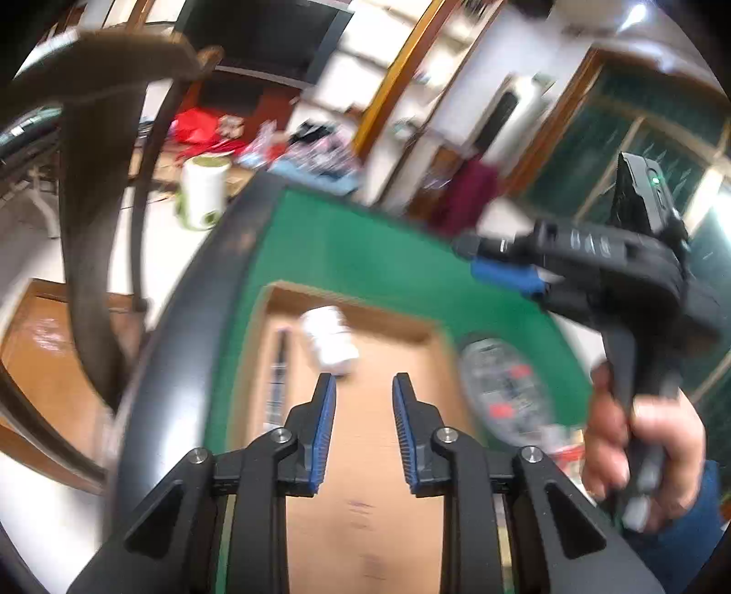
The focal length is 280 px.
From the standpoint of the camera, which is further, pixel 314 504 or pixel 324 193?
pixel 324 193

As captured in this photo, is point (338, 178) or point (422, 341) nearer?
point (422, 341)

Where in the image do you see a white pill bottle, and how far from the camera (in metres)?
(329, 338), 0.255 metres

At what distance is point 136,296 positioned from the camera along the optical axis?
40.9 cm

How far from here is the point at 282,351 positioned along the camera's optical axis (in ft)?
0.82

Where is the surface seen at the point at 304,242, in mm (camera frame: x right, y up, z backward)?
(-93, 101, -418)

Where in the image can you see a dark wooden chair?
[95, 228]

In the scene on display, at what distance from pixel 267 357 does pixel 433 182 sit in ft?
4.01

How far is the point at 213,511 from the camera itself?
0.169 feet

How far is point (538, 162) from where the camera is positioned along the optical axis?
5.405 feet

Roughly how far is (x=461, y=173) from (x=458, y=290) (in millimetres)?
912

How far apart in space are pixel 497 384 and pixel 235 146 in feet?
6.68

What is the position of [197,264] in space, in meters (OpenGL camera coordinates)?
(-0.195, 0.050, -0.282)

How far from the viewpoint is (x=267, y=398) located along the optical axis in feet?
0.70

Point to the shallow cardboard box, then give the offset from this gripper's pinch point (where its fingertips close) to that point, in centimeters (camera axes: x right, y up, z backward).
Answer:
[365,479], offset (0.1, -10.9, -7.4)

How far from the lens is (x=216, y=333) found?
238mm

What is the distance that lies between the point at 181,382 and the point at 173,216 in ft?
5.41

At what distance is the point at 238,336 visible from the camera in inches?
10.04

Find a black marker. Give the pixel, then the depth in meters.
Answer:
[280, 365], 0.238 meters

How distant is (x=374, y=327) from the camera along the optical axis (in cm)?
31.9

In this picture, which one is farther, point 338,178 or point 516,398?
point 338,178
